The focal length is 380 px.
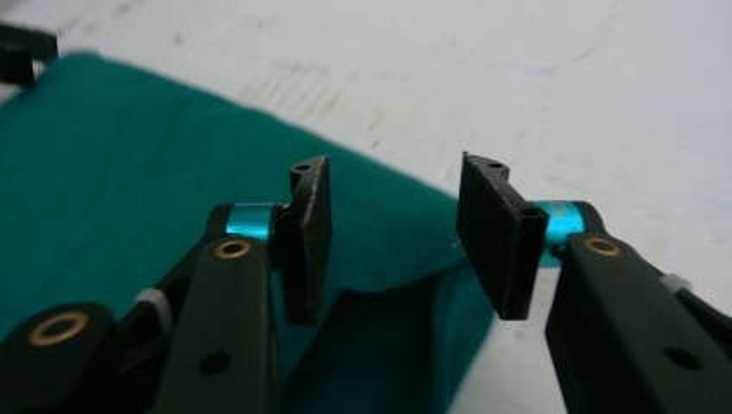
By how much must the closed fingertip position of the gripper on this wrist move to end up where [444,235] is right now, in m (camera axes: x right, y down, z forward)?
(0.018, 0.003, 0.017)

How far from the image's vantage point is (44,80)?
257 millimetres

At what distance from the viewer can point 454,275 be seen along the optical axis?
0.12 meters

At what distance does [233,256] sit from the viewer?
0.07 meters

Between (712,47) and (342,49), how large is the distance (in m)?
0.19

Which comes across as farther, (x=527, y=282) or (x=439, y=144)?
(x=439, y=144)

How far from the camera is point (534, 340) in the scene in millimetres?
126

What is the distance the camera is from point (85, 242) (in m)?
0.18

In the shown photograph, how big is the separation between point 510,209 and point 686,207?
104mm

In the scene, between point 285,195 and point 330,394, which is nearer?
point 330,394

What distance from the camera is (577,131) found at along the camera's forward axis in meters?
0.17

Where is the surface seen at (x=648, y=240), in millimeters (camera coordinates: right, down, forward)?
(103, 13, 136)

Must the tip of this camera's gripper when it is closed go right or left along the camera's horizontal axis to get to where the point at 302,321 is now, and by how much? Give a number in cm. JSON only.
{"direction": "left", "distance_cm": 2.4}

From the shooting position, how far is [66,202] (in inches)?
7.71

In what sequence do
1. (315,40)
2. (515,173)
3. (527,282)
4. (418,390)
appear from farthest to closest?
(315,40) → (515,173) → (418,390) → (527,282)

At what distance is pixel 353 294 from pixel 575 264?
0.250ft

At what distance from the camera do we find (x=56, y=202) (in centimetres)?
19.7

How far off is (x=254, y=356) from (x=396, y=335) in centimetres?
7.2

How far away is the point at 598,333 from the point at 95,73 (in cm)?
32.9

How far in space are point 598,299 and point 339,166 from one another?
0.12 metres

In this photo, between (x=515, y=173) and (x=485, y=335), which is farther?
(x=515, y=173)

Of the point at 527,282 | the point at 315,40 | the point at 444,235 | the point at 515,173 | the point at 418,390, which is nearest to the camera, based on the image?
the point at 527,282

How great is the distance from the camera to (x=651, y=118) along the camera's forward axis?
0.538 ft

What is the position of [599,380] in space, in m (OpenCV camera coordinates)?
(0.037, 0.028, 0.060)

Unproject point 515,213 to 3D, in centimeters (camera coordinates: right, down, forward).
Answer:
(3.3, 0.1, 8.1)

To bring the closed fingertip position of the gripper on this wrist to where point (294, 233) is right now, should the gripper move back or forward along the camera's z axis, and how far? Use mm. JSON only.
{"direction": "back", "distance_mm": 30}

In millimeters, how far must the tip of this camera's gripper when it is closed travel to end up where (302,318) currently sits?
39
